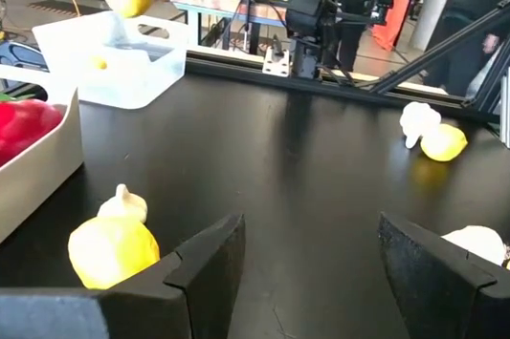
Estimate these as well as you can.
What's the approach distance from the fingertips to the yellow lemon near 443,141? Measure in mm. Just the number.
318
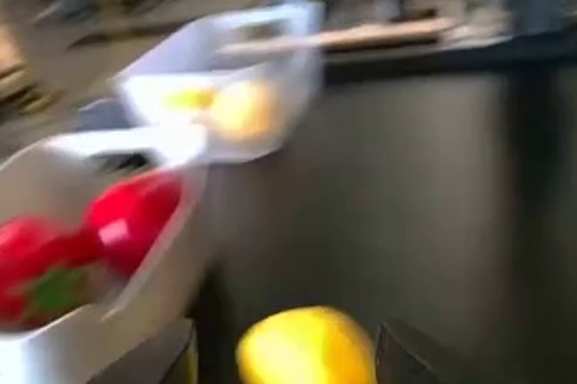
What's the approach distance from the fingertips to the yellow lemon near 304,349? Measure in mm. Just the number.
104
